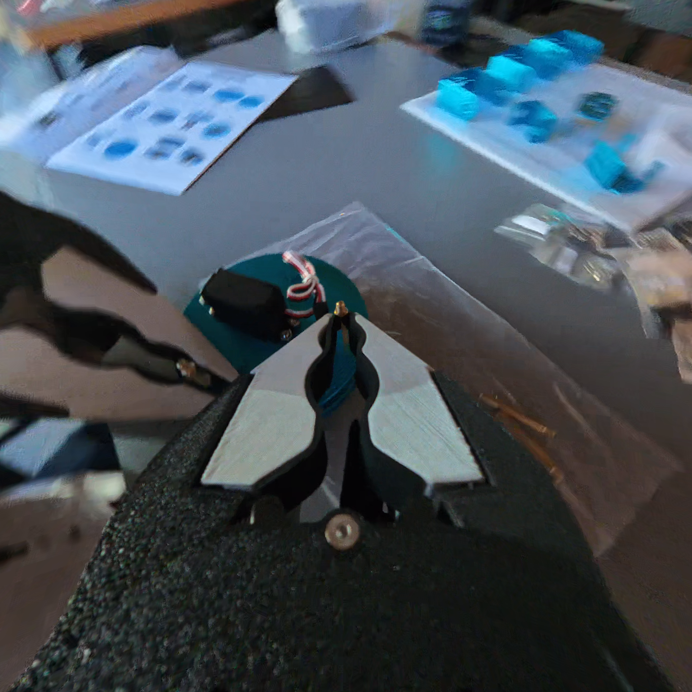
Find the depth of the spot at pixel (398, 613). In mm, please. Number only.
42
Which of these is closer to the viewer: the spot at pixel (174, 155) or the spot at pixel (573, 651)?
spot at pixel (573, 651)
Between the spot at pixel (611, 65) and the spot at pixel (316, 380), which is nearer the lens?
spot at pixel (316, 380)
The spot at pixel (611, 65) is how far from the spot at pixel (316, 380) in mm? Number only.
641
Along the viewing direction, how far away is the spot at pixel (584, 47) in mm? Number only.
401
distance camera the spot at pixel (131, 355)
In mm, please. Number only.
157
How far is the spot at pixel (131, 355) away from the spot at pixel (398, 613) in mm? Number only.
172
